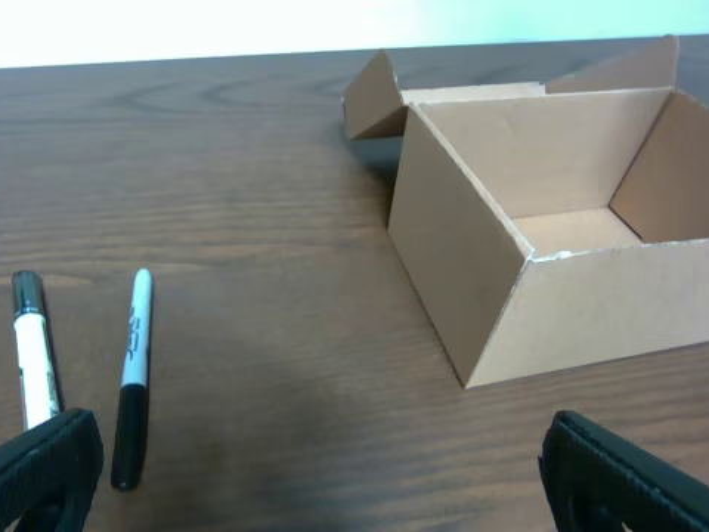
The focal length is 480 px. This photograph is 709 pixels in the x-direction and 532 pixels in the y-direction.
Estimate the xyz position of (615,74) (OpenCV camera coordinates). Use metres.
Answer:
(0.194, -0.143, 0.372)

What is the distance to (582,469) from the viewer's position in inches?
3.41

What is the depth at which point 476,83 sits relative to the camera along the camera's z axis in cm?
56.1

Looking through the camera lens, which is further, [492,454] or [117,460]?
[492,454]

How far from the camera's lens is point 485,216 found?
0.227m

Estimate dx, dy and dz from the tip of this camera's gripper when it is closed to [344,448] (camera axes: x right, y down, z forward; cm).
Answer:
(0.3, 5.5, 14.0)

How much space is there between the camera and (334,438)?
0.238 m

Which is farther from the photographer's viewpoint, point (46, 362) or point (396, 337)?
point (396, 337)

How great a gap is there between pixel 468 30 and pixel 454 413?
55.9cm

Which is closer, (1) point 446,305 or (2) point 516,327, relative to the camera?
(2) point 516,327

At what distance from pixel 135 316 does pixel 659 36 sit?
838mm

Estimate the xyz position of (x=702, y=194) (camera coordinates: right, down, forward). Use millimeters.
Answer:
(227, -47, 330)

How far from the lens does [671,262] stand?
0.238 metres

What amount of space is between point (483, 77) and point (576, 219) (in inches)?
10.50

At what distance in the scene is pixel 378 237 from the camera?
351 mm

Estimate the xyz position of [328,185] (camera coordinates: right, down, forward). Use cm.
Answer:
(-2.2, -6.5, 39.1)

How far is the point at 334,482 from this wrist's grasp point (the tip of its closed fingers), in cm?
14.4

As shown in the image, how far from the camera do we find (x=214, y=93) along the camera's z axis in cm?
48.9

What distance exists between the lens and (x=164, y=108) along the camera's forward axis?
0.458 metres

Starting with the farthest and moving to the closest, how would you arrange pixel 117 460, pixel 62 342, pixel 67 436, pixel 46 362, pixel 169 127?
pixel 169 127 → pixel 62 342 → pixel 46 362 → pixel 117 460 → pixel 67 436

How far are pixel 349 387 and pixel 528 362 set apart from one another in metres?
0.097

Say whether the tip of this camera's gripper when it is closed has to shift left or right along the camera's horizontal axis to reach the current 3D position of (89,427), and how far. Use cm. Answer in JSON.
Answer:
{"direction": "left", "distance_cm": 4.5}

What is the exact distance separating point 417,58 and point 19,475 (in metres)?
0.620

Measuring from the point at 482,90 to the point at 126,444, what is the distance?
0.412 meters

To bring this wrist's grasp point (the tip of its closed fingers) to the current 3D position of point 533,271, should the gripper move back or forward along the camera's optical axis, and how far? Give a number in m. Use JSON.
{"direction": "forward", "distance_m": 0.113}

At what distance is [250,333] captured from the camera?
10.95 inches

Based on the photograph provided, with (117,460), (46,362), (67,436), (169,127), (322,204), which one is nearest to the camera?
(67,436)
